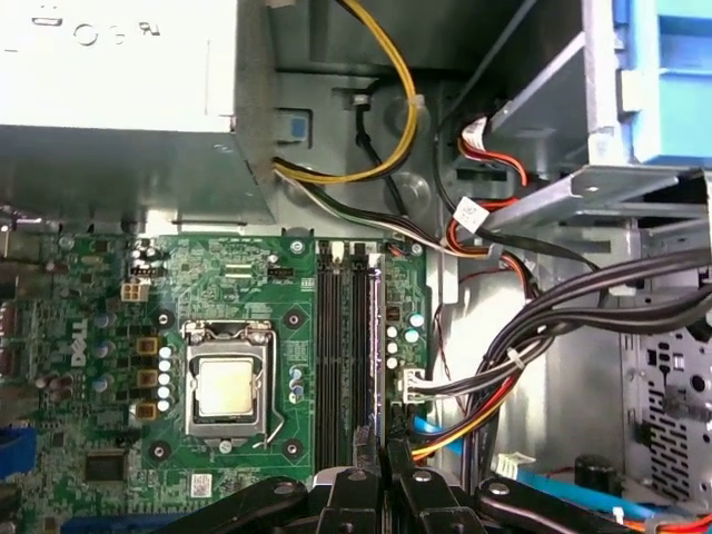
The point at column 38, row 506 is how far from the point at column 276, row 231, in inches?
8 inches

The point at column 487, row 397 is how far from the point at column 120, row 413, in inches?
8 inches

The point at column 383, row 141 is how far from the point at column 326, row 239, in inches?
3 inches

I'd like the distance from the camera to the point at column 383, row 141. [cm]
29 centimeters

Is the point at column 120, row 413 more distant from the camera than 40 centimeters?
Nope

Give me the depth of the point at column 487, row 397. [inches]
9 inches

